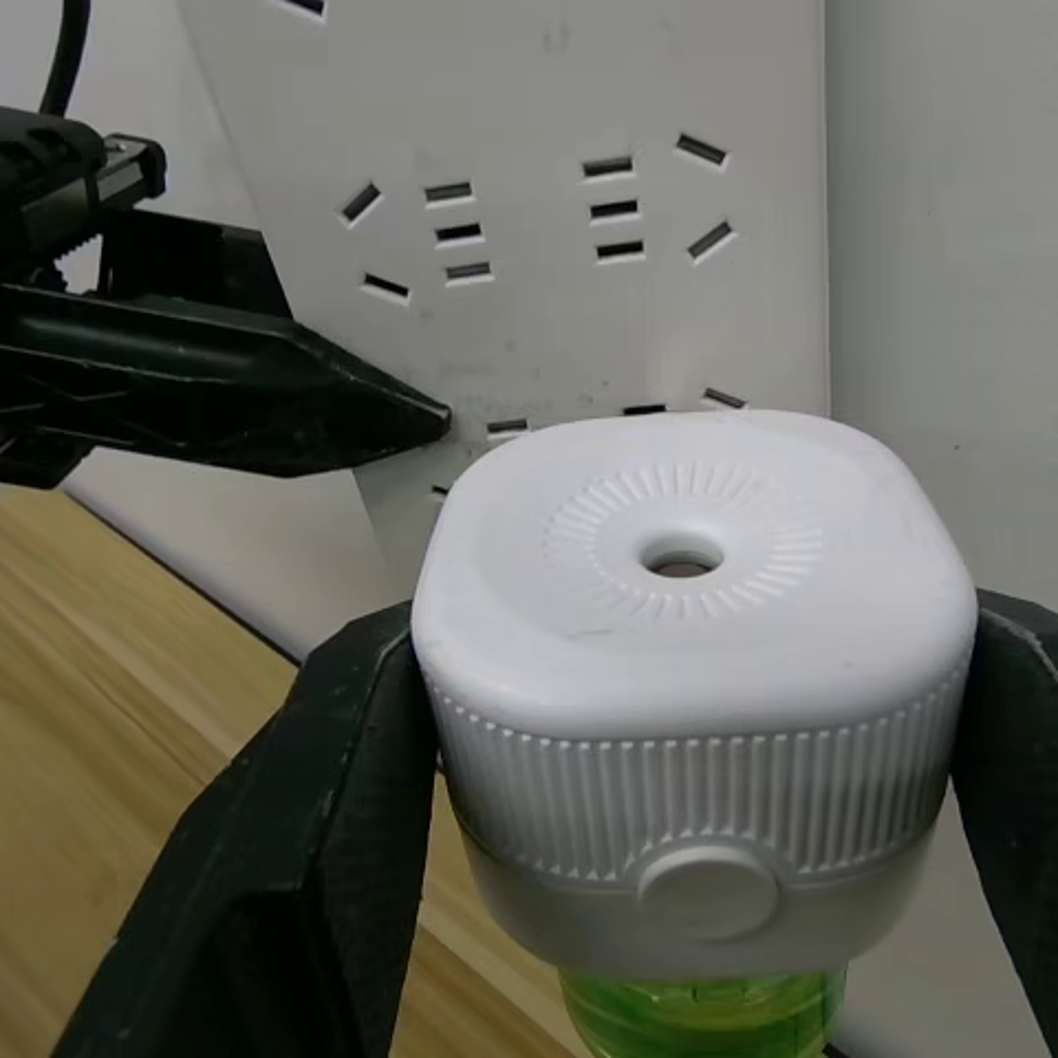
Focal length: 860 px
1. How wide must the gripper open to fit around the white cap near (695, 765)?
1.9 inches.
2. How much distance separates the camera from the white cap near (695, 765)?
2.8 inches.
